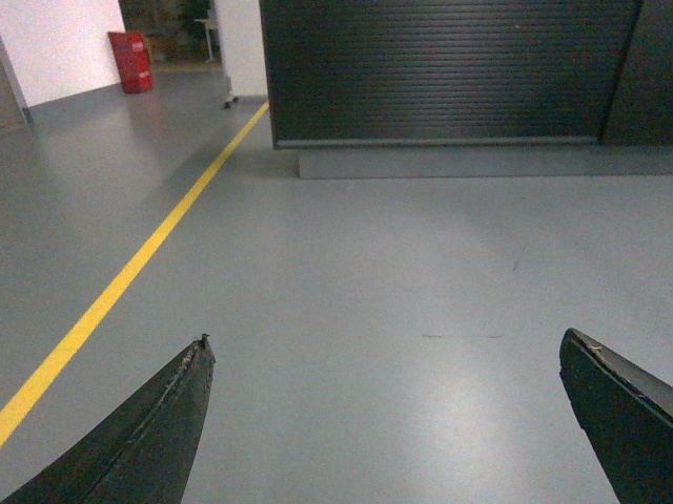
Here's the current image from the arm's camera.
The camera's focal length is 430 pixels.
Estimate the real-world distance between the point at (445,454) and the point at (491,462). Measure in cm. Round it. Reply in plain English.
My estimate is 8 centimetres.
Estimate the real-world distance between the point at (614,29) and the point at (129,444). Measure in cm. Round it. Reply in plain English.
My estimate is 215 centimetres.
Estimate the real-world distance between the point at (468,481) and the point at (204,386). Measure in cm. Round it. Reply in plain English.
My estimate is 70 centimetres.
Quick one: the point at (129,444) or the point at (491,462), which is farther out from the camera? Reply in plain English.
The more distant is the point at (491,462).
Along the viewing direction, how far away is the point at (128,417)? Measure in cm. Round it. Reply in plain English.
Approximately 7 centimetres.
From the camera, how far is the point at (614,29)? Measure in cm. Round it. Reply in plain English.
About 166 centimetres from the camera.
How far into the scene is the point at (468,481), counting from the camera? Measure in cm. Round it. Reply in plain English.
68 centimetres or so.
